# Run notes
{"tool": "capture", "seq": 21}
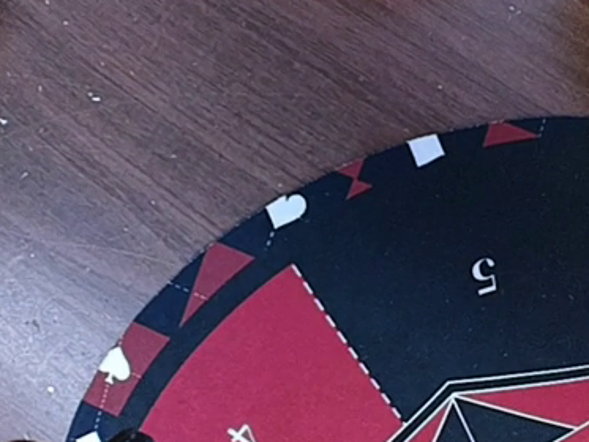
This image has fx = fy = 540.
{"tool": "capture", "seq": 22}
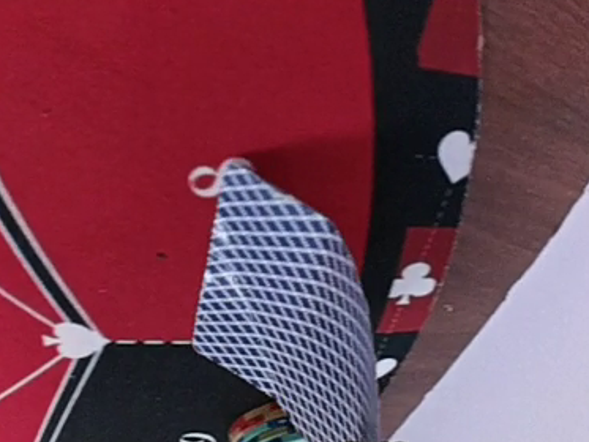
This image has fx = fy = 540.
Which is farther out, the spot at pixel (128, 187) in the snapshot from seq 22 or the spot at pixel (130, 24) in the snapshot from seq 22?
The spot at pixel (128, 187) in the snapshot from seq 22.
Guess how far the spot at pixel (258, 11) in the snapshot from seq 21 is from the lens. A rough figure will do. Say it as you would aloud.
Twenty centimetres.
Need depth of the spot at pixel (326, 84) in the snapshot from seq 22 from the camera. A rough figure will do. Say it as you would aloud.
Ten centimetres.
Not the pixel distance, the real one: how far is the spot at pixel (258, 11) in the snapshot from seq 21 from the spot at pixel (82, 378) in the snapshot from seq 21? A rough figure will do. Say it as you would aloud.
Seventeen centimetres.
